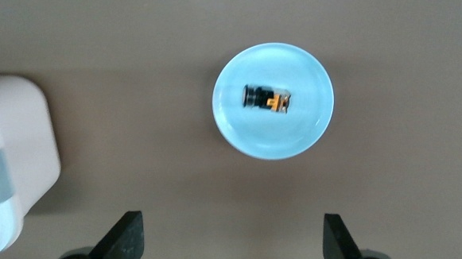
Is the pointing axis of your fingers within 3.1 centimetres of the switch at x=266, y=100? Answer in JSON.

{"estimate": false}

